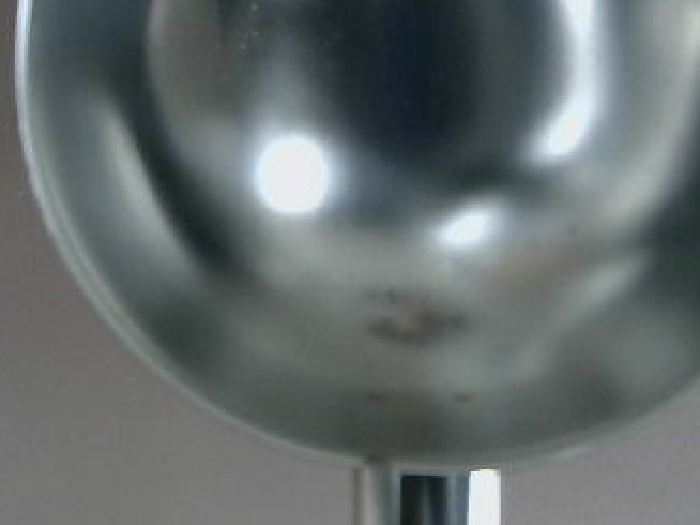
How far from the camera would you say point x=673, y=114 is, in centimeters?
~14.5 centimeters
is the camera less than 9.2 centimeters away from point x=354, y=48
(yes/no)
No
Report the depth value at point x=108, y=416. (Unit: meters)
~0.498 meters
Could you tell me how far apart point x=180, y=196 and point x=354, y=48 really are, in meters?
~0.033 meters
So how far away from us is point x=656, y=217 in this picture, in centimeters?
~14.3 centimeters
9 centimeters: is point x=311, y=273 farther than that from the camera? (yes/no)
Yes
